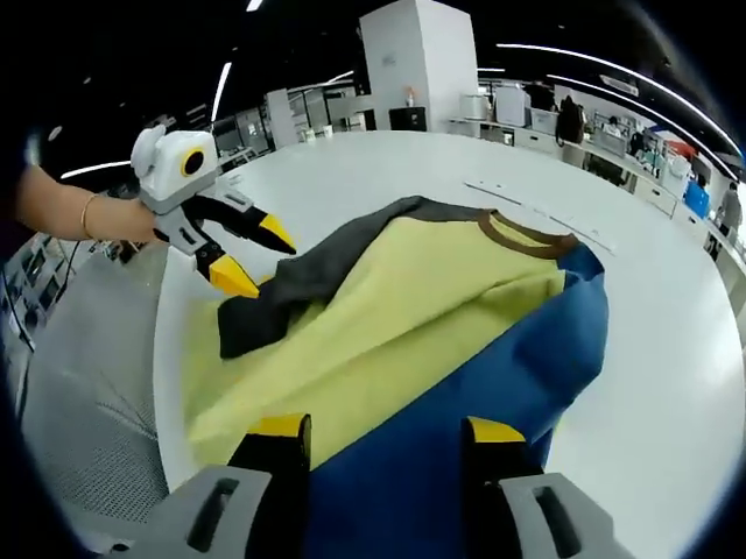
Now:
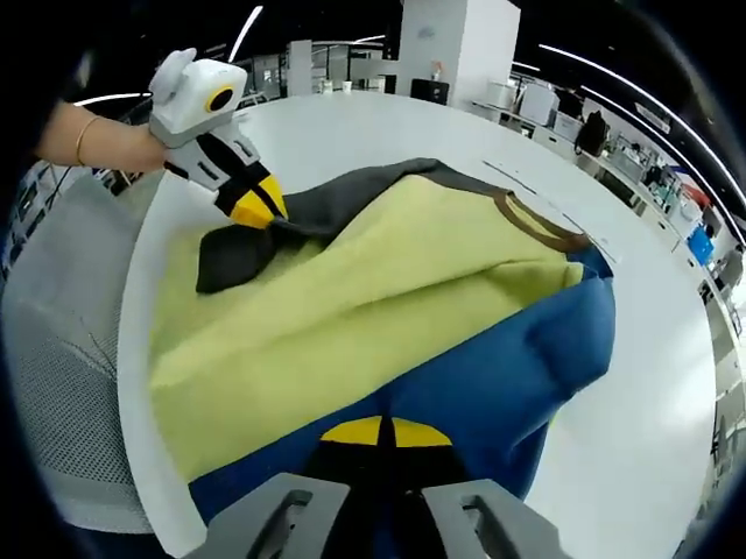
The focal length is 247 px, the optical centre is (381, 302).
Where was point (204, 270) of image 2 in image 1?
[224, 338]
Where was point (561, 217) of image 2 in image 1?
[547, 221]
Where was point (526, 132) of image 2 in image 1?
[508, 136]
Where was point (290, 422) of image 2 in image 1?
[315, 457]
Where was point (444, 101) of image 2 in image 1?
[424, 126]
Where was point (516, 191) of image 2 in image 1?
[500, 208]
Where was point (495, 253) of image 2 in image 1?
[485, 276]
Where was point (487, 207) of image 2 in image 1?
[472, 233]
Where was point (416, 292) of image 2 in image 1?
[412, 332]
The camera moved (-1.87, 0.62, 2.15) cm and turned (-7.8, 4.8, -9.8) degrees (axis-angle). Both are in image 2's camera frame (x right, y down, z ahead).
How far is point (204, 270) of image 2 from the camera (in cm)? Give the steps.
Match in image 1: (224, 338)
Lens distortion: too large to triangulate
Depth ≈ 17.1 cm
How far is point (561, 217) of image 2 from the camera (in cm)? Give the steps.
Match in image 1: (547, 221)
Lens distortion: too large to triangulate
Depth ≈ 27.4 cm
